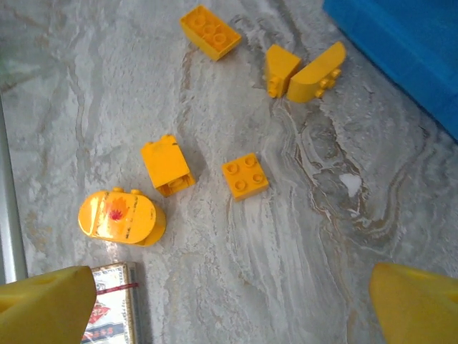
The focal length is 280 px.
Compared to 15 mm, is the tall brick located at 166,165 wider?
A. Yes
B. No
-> A
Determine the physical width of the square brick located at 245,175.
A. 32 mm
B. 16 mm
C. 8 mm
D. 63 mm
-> A
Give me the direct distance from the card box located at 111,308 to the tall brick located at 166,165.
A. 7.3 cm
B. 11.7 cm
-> B
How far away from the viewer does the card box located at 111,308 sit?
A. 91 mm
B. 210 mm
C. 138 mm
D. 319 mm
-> B
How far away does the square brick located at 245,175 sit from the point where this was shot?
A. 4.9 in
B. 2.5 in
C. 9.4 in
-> C
